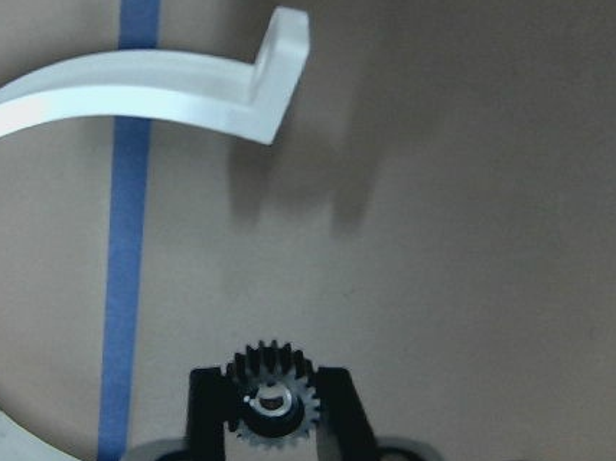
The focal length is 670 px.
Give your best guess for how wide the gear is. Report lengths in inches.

Approx. 0.6 inches.

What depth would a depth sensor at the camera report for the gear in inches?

Approx. 5.6 inches.

